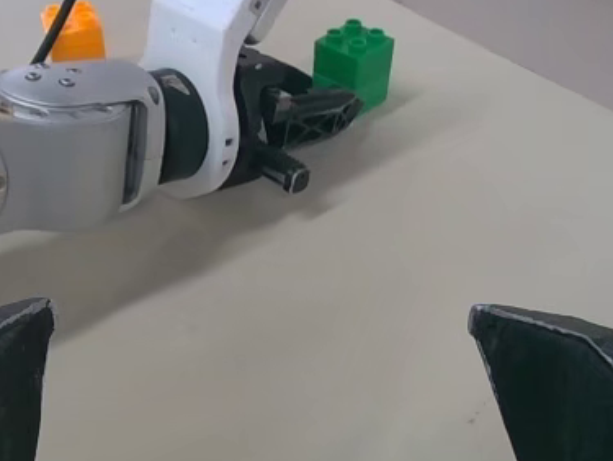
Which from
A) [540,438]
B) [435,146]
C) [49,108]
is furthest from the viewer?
[435,146]

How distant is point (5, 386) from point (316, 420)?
0.159 m

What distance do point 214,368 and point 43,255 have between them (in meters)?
0.096

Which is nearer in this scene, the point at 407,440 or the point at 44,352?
the point at 44,352

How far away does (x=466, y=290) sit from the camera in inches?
10.60

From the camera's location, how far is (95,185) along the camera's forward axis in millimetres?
232

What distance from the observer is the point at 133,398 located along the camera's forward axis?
220mm

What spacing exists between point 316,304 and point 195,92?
0.099 metres

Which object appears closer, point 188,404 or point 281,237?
point 188,404

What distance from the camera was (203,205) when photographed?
297mm

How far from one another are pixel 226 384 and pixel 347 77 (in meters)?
0.187

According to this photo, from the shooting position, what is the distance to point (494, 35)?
432 mm

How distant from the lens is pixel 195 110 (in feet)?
0.858

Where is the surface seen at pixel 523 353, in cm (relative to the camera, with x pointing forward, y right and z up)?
(9.3, 2.9, -1.7)

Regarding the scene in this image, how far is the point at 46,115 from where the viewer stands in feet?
0.691

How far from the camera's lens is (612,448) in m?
0.075

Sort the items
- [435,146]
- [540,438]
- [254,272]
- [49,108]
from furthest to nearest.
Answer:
[435,146]
[254,272]
[49,108]
[540,438]

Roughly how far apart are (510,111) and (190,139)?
0.190 m

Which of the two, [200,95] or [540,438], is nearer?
[540,438]

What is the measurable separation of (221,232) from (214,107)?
0.056 metres

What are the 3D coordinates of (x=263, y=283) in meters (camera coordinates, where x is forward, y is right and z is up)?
(0.264, -0.018, -0.022)

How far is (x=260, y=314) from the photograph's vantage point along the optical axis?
25.2 centimetres

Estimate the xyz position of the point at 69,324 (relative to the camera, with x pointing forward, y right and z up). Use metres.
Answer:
(0.241, -0.092, -0.036)
